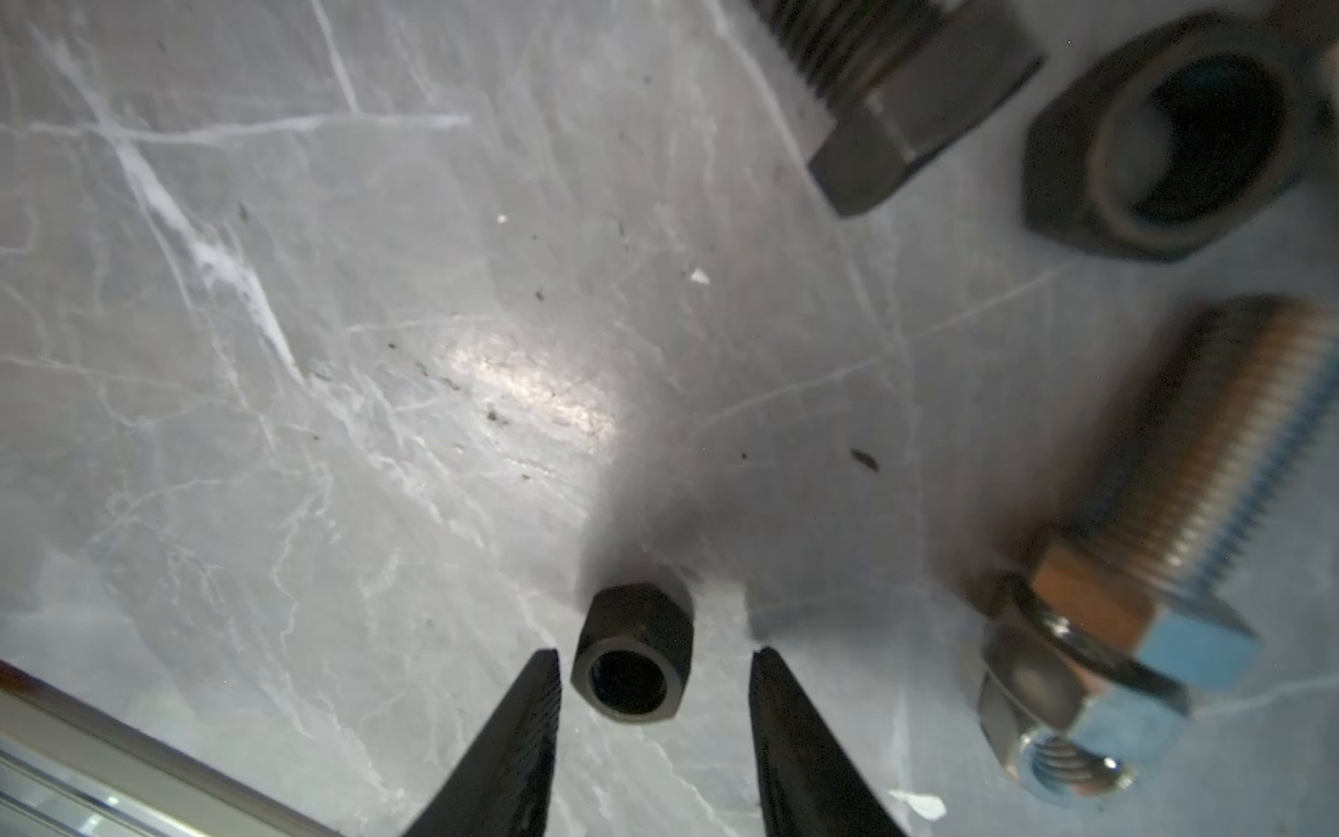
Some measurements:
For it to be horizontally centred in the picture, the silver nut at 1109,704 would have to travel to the left.
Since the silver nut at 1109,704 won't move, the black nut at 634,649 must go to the right in the image to meet it.
